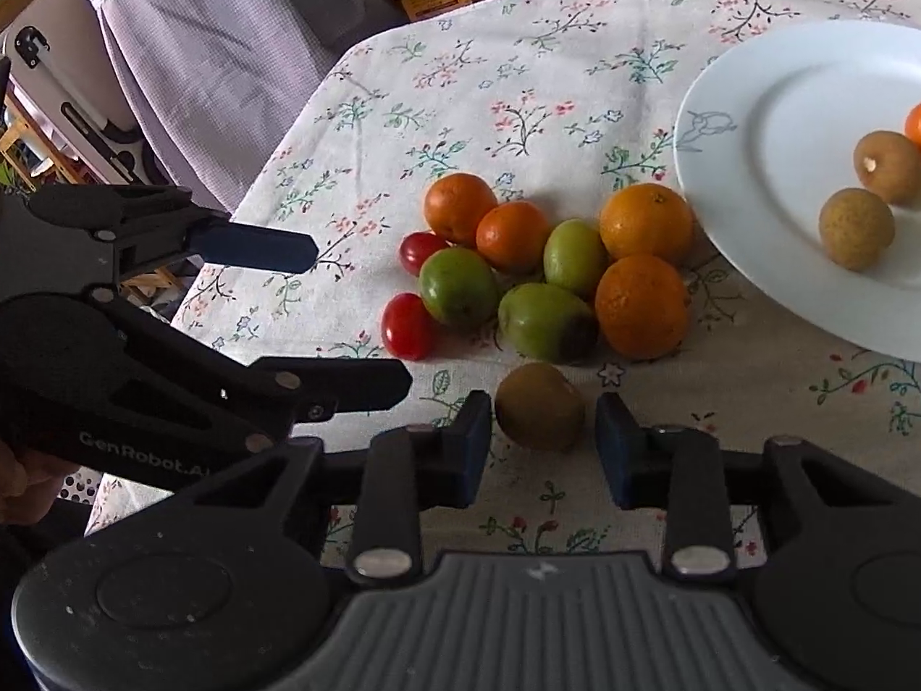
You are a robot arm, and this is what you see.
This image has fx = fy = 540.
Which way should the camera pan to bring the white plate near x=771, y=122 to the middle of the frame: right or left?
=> right
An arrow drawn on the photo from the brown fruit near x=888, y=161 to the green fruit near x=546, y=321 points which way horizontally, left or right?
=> left
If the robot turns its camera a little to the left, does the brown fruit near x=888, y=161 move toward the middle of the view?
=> no
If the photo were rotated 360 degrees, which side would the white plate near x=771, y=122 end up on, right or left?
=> right
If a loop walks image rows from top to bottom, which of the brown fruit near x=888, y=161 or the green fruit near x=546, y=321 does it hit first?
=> the brown fruit
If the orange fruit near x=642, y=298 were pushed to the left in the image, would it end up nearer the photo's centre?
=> yes
